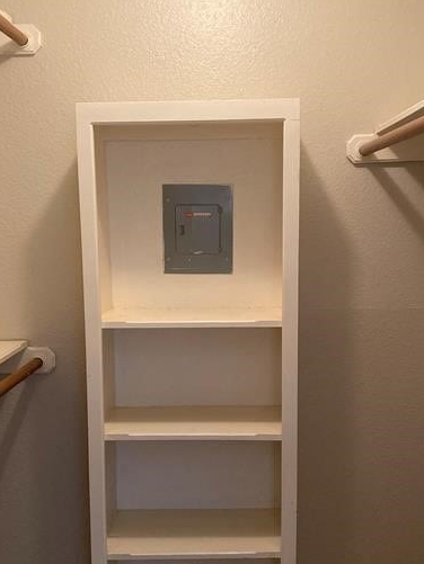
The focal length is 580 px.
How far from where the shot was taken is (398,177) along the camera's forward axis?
6.05 ft

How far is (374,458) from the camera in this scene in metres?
1.90

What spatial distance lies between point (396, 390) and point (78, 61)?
4.78 feet

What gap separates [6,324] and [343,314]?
1.10m

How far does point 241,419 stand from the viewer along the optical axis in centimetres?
175

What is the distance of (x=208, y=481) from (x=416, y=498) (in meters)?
0.71

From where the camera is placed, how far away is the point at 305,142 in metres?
1.85

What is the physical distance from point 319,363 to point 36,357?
0.92 metres

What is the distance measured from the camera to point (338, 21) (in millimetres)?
1827

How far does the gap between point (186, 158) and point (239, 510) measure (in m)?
1.17

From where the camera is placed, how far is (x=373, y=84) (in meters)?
1.83

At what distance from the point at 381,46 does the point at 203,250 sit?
0.83m

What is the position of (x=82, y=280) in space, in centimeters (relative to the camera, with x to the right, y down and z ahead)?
(-40, 0, 179)

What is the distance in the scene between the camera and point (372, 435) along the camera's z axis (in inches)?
74.7

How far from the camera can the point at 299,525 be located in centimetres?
191

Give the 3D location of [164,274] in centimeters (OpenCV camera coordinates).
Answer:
(-15, -2, 188)

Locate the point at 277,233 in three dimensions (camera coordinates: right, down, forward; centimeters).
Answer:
(21, -15, 186)

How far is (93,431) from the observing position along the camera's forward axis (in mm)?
1649
